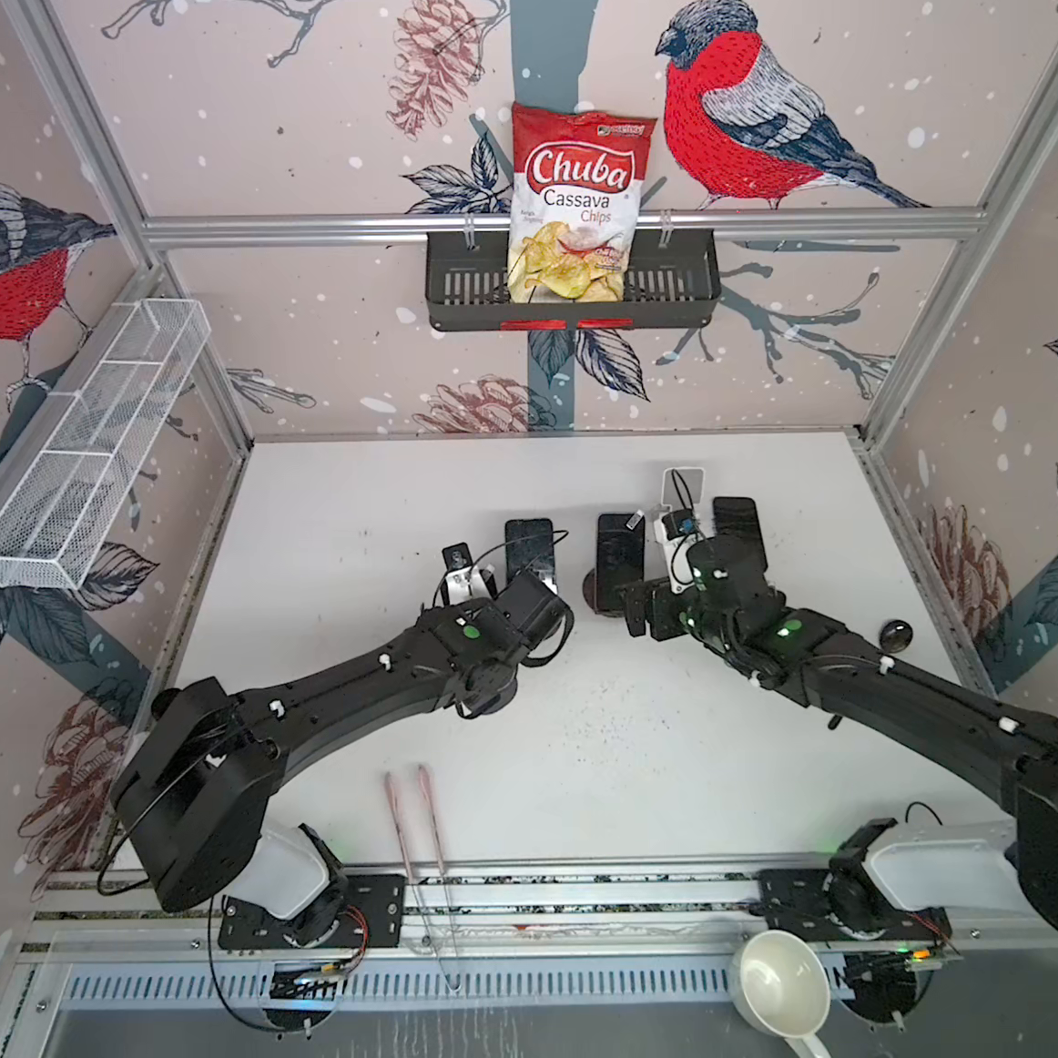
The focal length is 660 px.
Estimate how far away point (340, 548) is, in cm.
107.9
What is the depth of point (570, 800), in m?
0.834
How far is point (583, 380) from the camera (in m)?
1.197
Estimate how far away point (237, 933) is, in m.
0.731
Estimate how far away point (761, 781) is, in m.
0.831
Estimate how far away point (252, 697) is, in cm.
46.8
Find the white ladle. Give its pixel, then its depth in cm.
(778, 978), 69.7 cm
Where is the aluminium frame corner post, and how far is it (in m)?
(213, 367), 1.144 m
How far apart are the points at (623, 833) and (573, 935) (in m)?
0.126
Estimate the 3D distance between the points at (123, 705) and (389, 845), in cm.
42.7
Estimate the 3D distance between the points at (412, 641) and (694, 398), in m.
0.838
